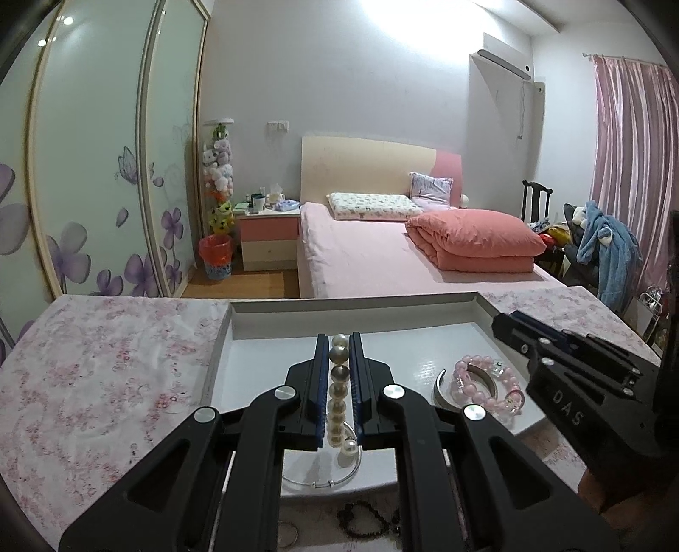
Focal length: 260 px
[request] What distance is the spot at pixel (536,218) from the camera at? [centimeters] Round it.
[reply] It's roughly 206cm from the lens.
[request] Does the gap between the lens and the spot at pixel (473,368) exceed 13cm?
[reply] Yes
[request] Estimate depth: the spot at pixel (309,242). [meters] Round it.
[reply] Somewhere near 1.45m.
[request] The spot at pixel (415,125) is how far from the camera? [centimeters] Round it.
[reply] The camera is 200cm from the spot at pixel (415,125).
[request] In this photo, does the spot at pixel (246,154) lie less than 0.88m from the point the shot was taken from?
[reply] No
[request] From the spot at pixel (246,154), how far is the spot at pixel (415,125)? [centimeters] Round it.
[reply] That's roughly 149cm.
